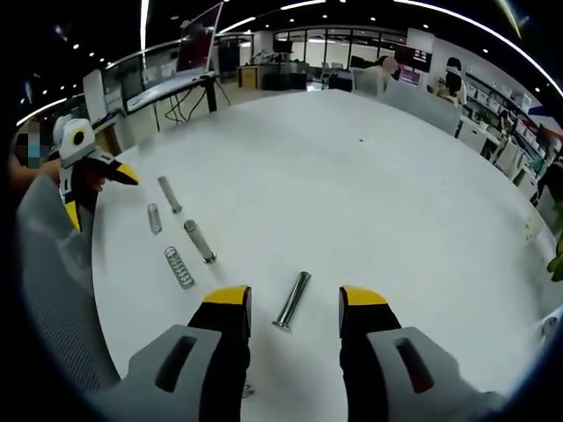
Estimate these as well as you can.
Depth to the spot at pixel column 305, row 267, please.
Options: 182 mm | 48 mm | 75 mm | 117 mm
182 mm
Tell me if the spot at pixel column 309, row 258 is beyond 310 mm from the camera.
Options: Yes | No
No
I'd like the distance from the camera to the pin @ column 292, row 300.
Options: 98 mm | 63 mm | 151 mm
151 mm
Order the spot at pixel column 309, row 169 and the spot at pixel column 374, row 205 by distance to the camera: which is closest?
Options: the spot at pixel column 374, row 205 | the spot at pixel column 309, row 169
the spot at pixel column 374, row 205
Estimate how far from the lens the spot at pixel column 352, row 285 is.
Options: 92 mm | 167 mm
167 mm
Depth reading at the spot at pixel column 435, row 208?
Options: 174 mm | 244 mm
244 mm
Checking: how far is the spot at pixel column 309, row 169 from the spot at pixel column 374, row 205?
Options: 57 mm | 83 mm | 122 mm
122 mm
Estimate the camera's range to the spot at pixel column 223, row 139.
Options: 70 mm | 398 mm | 223 mm | 125 mm
398 mm
